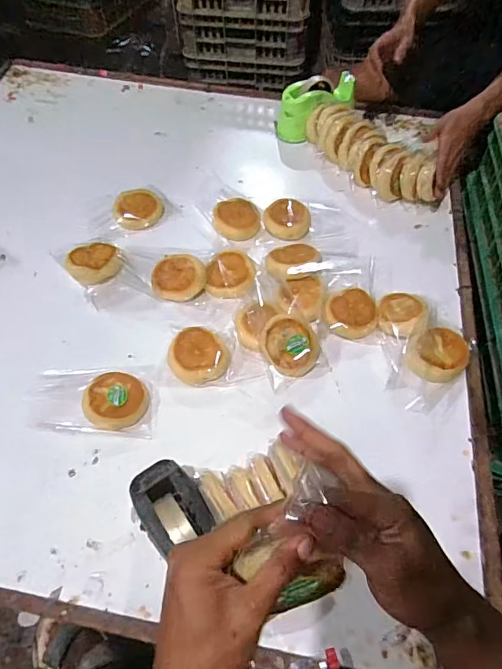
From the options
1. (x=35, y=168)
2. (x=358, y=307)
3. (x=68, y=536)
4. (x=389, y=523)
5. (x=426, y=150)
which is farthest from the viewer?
(x=35, y=168)

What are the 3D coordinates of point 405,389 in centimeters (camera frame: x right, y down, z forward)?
(24.7, 8.9, 71.0)

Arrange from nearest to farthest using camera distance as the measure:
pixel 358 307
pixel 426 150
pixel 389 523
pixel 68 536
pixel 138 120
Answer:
pixel 389 523
pixel 68 536
pixel 358 307
pixel 426 150
pixel 138 120

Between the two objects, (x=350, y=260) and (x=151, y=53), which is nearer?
(x=350, y=260)

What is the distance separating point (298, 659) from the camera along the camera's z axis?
0.528 metres

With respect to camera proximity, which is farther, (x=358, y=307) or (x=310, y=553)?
(x=358, y=307)

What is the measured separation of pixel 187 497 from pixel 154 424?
0.587ft

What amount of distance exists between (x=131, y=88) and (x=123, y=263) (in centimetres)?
61.6

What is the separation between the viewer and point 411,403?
704 mm

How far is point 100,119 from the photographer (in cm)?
112.5

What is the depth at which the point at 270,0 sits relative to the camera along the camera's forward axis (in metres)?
1.271

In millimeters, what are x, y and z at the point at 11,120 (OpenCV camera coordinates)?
(-578, -517, 1071)

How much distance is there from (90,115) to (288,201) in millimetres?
607

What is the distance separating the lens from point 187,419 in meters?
0.699

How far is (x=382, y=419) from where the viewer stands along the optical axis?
708 millimetres

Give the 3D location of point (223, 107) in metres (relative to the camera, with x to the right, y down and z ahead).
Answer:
(-0.070, -0.581, 1.138)

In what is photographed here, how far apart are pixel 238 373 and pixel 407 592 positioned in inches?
18.66

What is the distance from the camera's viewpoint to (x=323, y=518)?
30.3 centimetres

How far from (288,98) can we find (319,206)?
284 mm

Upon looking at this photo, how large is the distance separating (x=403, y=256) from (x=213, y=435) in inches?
20.23

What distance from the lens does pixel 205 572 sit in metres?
0.298

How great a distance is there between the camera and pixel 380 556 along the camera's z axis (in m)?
0.300

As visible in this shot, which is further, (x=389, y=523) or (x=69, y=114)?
(x=69, y=114)
